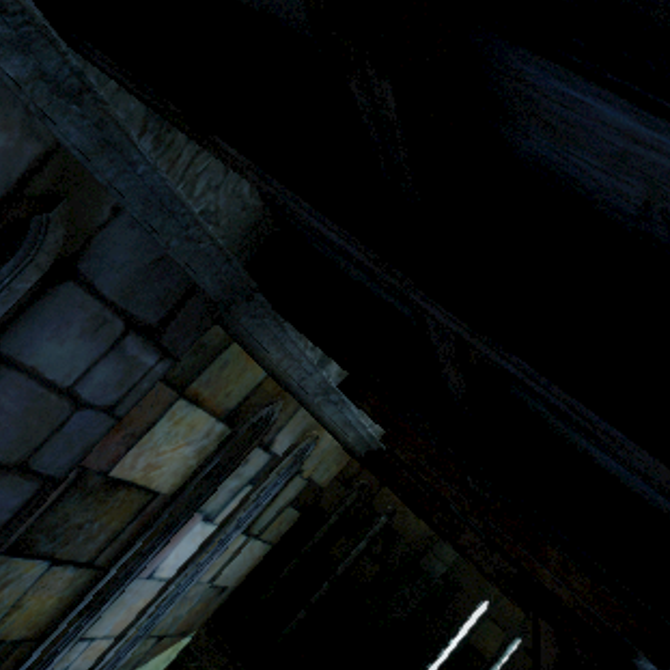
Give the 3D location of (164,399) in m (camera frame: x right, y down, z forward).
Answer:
(-0.99, 0.38, 4.09)

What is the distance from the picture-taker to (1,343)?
2.95m

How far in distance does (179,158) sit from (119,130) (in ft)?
0.93

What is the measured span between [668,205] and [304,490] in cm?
586

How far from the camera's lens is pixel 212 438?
4765mm

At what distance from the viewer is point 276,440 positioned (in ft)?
18.1

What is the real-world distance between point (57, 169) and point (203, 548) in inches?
149

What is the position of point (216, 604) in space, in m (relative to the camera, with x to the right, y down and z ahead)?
(-1.15, 2.65, 6.78)

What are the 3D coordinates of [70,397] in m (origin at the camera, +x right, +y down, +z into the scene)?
(-1.30, 0.31, 3.45)

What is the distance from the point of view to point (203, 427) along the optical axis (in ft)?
15.1

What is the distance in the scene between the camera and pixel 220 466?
5.10m

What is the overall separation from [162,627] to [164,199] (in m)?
4.49

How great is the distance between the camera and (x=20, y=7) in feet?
6.99

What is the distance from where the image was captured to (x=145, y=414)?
13.3ft

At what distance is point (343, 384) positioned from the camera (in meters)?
5.30

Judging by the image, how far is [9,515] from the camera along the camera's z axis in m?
3.65

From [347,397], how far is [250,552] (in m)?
2.24
